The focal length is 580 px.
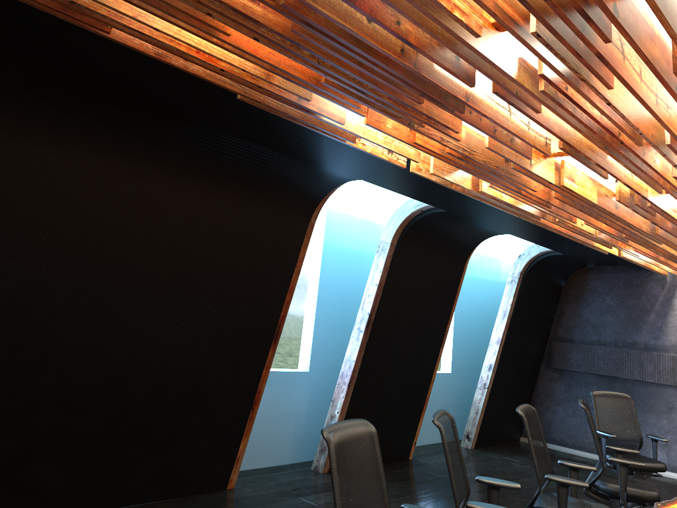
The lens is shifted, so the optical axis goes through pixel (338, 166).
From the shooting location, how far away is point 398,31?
2.42 metres

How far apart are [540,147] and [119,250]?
3207 millimetres

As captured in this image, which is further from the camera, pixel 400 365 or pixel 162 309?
pixel 400 365

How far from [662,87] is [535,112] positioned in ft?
2.19

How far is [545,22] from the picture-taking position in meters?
2.17

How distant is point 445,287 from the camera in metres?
7.70

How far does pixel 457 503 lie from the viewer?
11.1 ft

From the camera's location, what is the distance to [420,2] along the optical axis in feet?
7.11

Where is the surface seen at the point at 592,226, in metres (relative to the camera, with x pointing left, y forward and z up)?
(-2.60, 5.92, -0.61)

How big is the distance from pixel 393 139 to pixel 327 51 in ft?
5.02

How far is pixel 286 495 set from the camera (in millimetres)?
5709

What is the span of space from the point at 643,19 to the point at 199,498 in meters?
5.37

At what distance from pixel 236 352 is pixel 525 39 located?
4.24 m

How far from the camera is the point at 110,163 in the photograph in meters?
4.37

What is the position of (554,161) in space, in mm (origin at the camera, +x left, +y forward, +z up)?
(-1674, 4495, 41)

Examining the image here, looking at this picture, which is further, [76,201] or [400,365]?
[400,365]

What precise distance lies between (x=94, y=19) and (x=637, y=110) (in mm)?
2780

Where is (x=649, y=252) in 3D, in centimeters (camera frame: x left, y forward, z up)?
(-390, 727, -107)

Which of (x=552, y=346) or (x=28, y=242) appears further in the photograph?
(x=552, y=346)

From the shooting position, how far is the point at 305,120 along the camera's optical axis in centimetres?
363

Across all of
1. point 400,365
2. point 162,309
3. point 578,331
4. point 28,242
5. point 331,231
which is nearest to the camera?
point 28,242

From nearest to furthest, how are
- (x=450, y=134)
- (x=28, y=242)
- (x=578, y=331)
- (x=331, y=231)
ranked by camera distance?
1. (x=450, y=134)
2. (x=28, y=242)
3. (x=331, y=231)
4. (x=578, y=331)

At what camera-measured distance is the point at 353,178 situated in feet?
18.0
